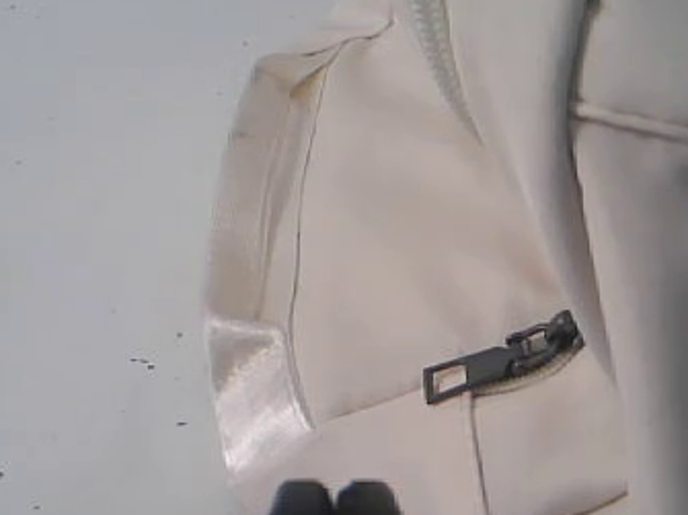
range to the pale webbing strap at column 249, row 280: 27.9 cm
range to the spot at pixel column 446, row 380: 22.3 cm
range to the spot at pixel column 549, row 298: 22.0 cm
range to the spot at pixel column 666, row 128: 13.8 cm
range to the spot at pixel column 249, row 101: 33.0 cm
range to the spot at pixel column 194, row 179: 37.3 cm
